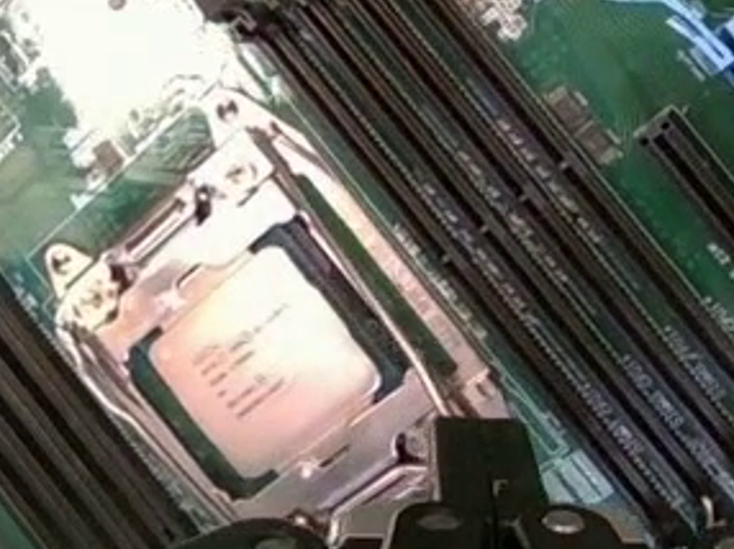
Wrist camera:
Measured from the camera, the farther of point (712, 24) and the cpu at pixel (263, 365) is the cpu at pixel (263, 365).
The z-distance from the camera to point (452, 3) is 19.5 centimeters.
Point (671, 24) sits 17.4 centimeters from the camera.
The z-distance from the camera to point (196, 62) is 21.7 centimeters.
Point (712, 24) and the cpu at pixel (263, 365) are 11.5 centimeters apart.
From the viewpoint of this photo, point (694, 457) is 20.3 centimeters away.
